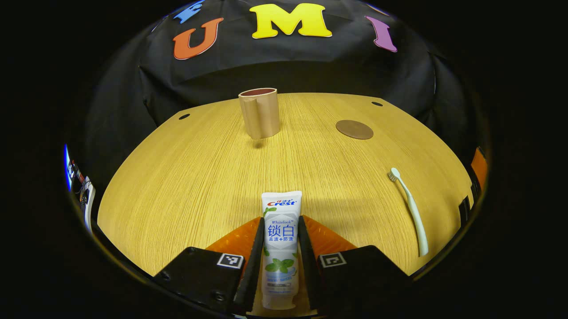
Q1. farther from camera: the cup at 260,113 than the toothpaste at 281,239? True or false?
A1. true

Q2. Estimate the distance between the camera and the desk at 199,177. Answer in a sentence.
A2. Measured from the camera, the desk at 199,177 is 20.7 cm away.

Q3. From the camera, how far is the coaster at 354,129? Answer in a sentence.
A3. The range from the camera to the coaster at 354,129 is 28.9 cm.

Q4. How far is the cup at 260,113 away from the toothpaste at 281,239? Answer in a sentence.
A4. The cup at 260,113 and the toothpaste at 281,239 sit about 21.8 cm from each other.

